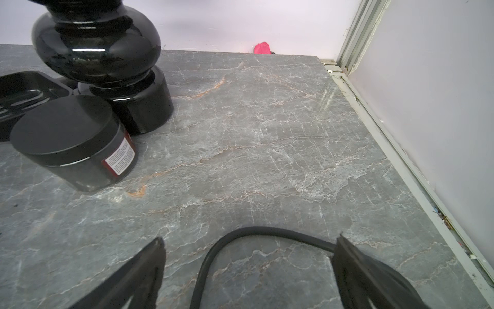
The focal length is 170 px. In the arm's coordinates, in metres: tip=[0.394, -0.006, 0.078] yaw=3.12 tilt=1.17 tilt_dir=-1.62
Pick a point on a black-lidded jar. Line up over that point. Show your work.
Black-lidded jar: at (72, 139)
Going straight down, the gripper lands at: (242, 271)
Gap right in the picture ≈ -0.144 m
Gap up in the picture ≈ 0.073 m
Picture right, in the arm's axes = (cos(yaw), sin(yaw)) = (cos(3.12), sin(3.12)) = (-1.000, 0.022)
Picture up, in the arm's axes = (-sin(yaw), cos(yaw)) = (-0.022, -1.000)
Move = gap right × picture right + gap up × picture up = -0.144 × (-1.000, 0.022) + 0.073 × (-0.022, -1.000) = (0.142, -0.076) m
Goal = tip + move = (0.394, -0.006) + (0.142, -0.076) = (0.536, -0.082) m
Distance to move = √(0.142² + (-0.076)²) = 0.161 m
Lined up before the move (within 0.02 m)? 0.161 ≥ 0.02, so no
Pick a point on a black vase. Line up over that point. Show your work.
Black vase: at (107, 53)
Going straight down, the gripper lands at: (242, 271)
Gap right in the picture ≈ -0.129 m
Gap up in the picture ≈ 0.136 m
Picture right, in the arm's axes = (cos(yaw), sin(yaw)) = (cos(3.12), sin(3.12)) = (-1.000, 0.022)
Picture up, in the arm's axes = (-sin(yaw), cos(yaw)) = (-0.022, -1.000)
Move = gap right × picture right + gap up × picture up = -0.129 × (-1.000, 0.022) + 0.136 × (-0.022, -1.000) = (0.126, -0.139) m
Goal = tip + move = (0.394, -0.006) + (0.126, -0.139) = (0.520, -0.145) m
Distance to move = √(0.126² + (-0.139)²) = 0.188 m
Lined up before the move (within 0.02 m)? 0.188 ≥ 0.02, so no
